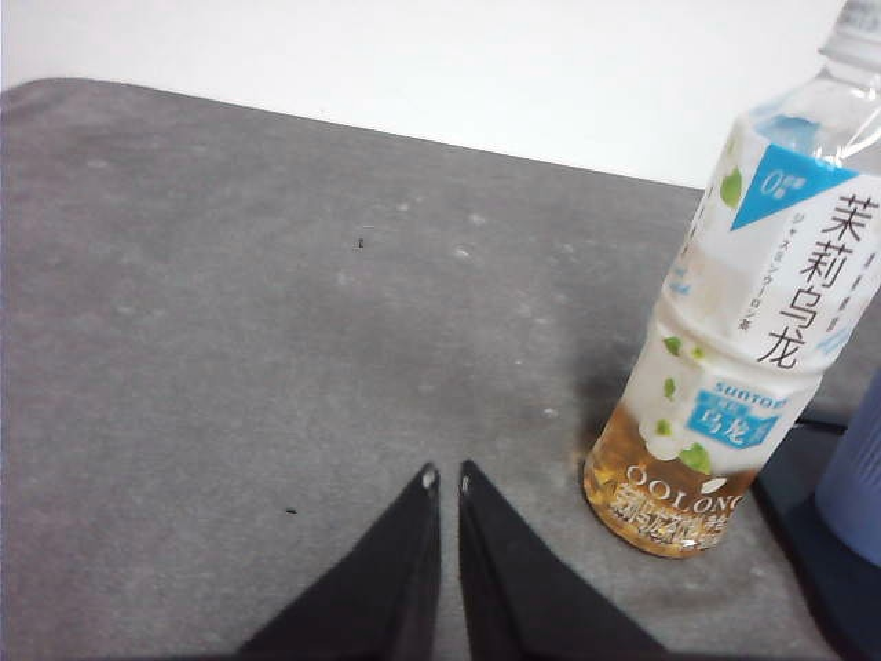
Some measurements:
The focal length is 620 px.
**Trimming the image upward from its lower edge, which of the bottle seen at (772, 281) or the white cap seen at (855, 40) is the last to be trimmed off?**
The white cap

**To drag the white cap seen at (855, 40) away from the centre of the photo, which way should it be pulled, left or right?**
Right

